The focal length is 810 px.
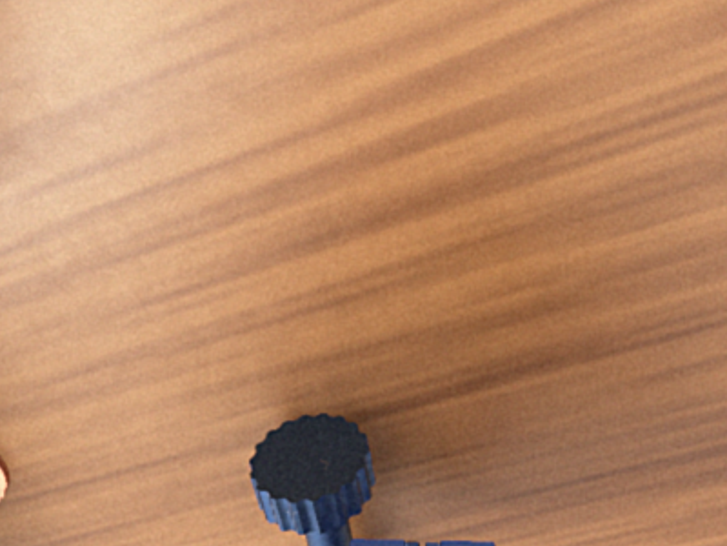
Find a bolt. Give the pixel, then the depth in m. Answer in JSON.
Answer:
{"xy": [315, 486], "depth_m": 0.123}

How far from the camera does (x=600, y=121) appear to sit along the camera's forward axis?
10.5 centimetres

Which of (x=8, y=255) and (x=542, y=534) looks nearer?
(x=8, y=255)

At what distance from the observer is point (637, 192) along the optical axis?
110 mm

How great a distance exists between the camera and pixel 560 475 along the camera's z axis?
141mm

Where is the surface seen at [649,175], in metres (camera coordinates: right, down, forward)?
(0.039, -0.013, 0.109)

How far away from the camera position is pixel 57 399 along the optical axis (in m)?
0.139

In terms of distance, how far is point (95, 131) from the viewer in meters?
0.111

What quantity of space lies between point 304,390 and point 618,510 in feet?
0.203

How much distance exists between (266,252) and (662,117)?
0.058 metres

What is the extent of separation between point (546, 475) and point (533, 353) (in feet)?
0.091

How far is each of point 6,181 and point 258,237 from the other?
3.6 cm

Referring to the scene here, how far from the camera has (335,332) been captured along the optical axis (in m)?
0.127

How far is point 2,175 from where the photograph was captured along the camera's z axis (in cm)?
11.6

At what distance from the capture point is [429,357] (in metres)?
0.129

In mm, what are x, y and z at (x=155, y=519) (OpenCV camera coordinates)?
(-39, 46, 154)
